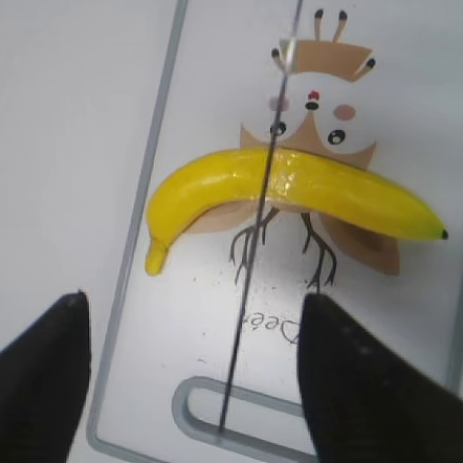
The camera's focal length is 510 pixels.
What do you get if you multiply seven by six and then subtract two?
Forty
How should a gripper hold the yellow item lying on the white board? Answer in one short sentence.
Grip it gently across its middle so that it stays balanced and doesn't get squashed.
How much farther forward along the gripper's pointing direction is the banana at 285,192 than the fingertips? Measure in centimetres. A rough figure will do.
19
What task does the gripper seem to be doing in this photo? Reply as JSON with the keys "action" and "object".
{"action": "reaching to pick up", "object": "banana"}
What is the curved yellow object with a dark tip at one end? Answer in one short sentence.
It is a banana.
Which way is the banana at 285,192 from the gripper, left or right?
right
